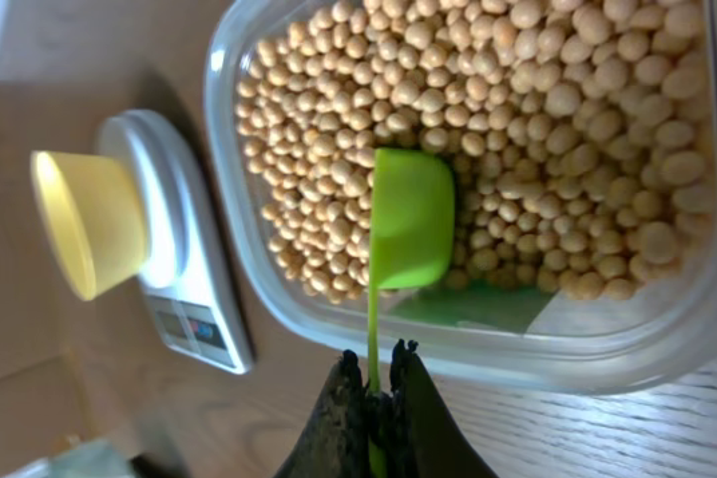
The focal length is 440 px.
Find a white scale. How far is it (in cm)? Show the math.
Pixel: (183, 275)
Opposite edges: (132, 109), (216, 366)
Span in pixels = sqrt((216 - 132)^2 + (366 - 109)^2) = 270 px
Actual span: about 21.7 cm
Depth = focal length * actual span / span in pixels = 440 * 21.7 / 270 = 35.4 cm
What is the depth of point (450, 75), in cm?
11.6
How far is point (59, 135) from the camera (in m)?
0.58
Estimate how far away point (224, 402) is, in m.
0.42
